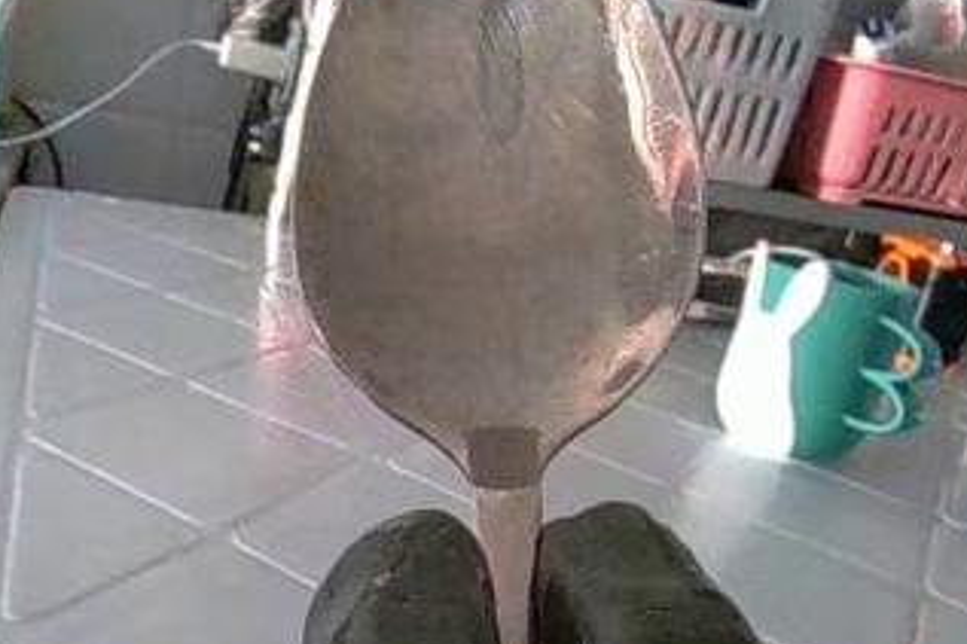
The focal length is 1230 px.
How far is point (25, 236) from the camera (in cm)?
78.7
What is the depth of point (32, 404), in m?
0.494
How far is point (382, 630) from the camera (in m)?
0.076
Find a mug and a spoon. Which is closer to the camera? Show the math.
Mug: at (828, 355), depth ≈ 58.5 cm
Spoon: at (495, 212), depth ≈ 11.9 cm
Comparison: 11.9 < 58.5
Closer to the camera: spoon
